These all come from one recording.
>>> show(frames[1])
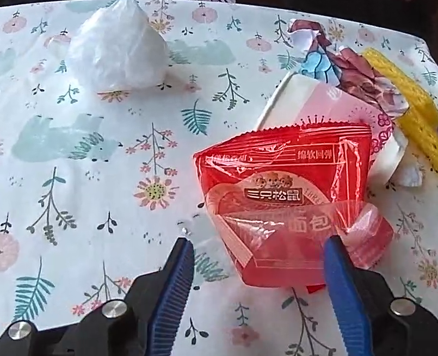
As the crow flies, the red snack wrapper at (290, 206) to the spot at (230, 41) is 19.3 cm.
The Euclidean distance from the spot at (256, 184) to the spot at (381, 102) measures 10.2 cm.
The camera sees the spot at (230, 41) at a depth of 27.5 cm.
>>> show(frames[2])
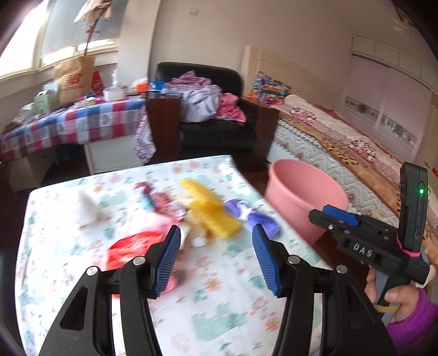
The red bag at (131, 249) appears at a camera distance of 17.0 cm.
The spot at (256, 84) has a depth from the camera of 144.4 cm.
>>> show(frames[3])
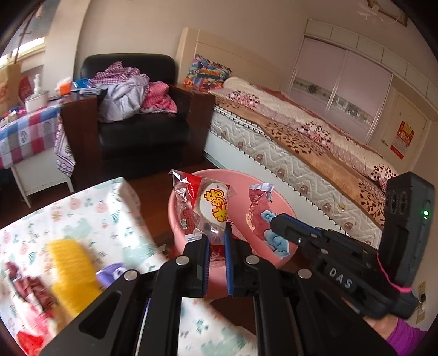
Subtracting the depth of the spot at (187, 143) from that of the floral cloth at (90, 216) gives -88.0 cm.
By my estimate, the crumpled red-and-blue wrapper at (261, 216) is 19.8 cm from the camera.
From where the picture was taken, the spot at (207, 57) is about 128.9 cm away.
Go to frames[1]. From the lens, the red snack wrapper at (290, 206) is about 13.4 cm away.
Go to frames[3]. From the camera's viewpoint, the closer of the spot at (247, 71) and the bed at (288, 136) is the bed at (288, 136).
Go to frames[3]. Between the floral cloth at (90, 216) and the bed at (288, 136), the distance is 90.3 cm.
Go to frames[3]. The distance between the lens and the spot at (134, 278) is 6.0 cm.
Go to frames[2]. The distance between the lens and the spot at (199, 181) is 36.3 cm.
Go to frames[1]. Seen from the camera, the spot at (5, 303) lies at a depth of 12.2 cm.
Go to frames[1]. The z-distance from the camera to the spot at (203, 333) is 13.3 cm.
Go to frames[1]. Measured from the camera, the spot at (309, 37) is 19.3 cm away.
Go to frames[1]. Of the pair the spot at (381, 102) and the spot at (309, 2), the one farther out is the spot at (309, 2).
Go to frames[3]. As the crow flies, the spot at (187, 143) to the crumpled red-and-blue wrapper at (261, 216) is 99.1 cm.
